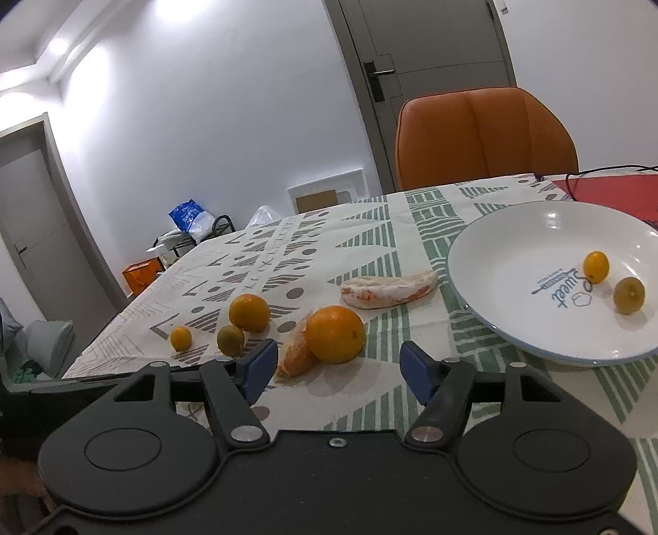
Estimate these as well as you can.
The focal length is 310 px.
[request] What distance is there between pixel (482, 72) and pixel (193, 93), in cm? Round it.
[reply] About 171 cm, straight-line.
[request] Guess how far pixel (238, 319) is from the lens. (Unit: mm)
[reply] The camera is 266 mm from pixel (238, 319).
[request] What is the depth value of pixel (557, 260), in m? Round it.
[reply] Depth: 0.23 m.
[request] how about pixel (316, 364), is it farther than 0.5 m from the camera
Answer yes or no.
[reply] No.
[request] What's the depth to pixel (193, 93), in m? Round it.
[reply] 1.54 m from the camera.
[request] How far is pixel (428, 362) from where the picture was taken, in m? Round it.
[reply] About 0.10 m.
